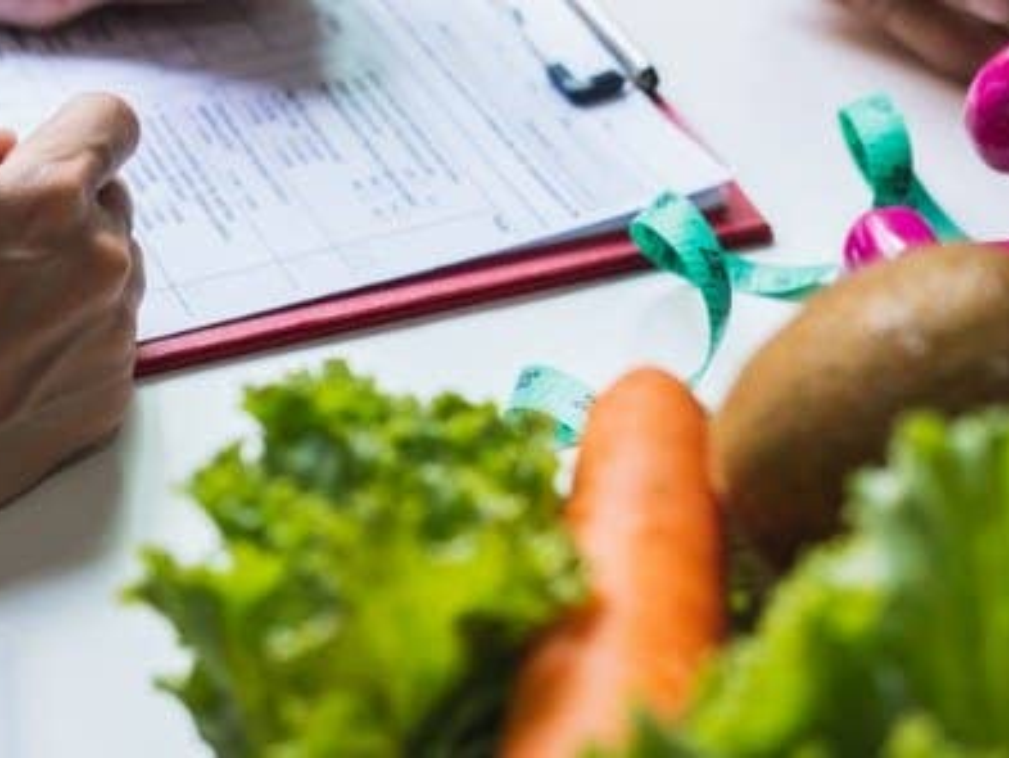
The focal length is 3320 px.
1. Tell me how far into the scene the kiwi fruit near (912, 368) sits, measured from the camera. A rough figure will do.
~0.56 meters
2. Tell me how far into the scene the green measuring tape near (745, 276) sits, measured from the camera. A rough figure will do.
~0.80 meters
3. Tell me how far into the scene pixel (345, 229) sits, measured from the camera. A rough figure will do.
~0.81 meters
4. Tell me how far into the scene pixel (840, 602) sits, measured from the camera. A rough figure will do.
~0.49 meters
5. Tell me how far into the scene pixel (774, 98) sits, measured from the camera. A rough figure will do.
~0.88 meters
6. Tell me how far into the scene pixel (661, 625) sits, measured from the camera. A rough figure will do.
~0.56 meters
